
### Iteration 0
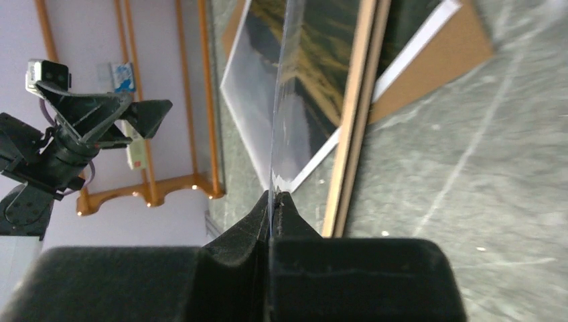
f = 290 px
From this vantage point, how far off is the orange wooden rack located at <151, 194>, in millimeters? about 698mm

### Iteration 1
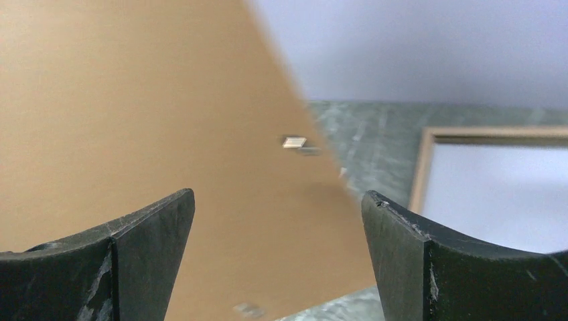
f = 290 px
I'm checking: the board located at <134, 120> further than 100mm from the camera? yes
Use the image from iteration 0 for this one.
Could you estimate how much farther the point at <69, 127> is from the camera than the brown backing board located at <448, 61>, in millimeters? about 144mm
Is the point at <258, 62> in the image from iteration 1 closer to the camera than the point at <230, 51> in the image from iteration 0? yes
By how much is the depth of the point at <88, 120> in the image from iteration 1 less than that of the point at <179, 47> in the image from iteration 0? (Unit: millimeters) 538mm
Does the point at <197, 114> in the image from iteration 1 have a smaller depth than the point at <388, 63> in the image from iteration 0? yes
